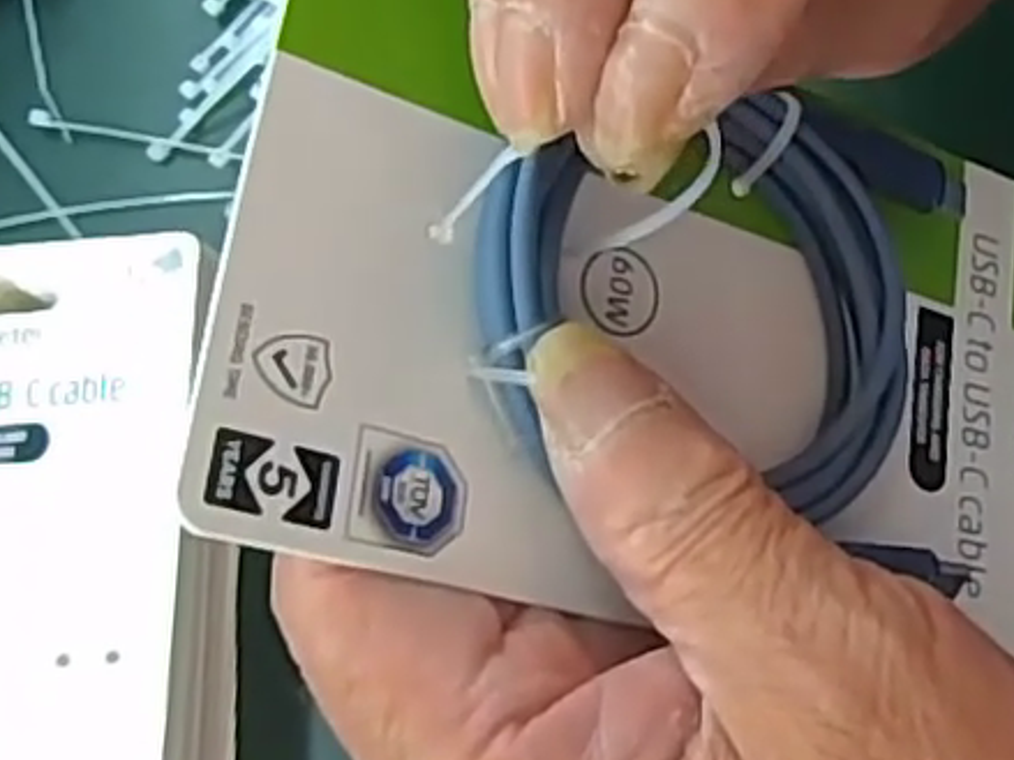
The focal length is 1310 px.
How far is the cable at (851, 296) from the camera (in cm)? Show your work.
Opposite edges: (474, 309), (907, 309)
Physical span ≈ 7.1 cm
Span in pixels = 907 - 474 = 433 px
Depth = focal length × physical span / span in pixels = 1310 × 7.1 / 433 = 21.5 cm
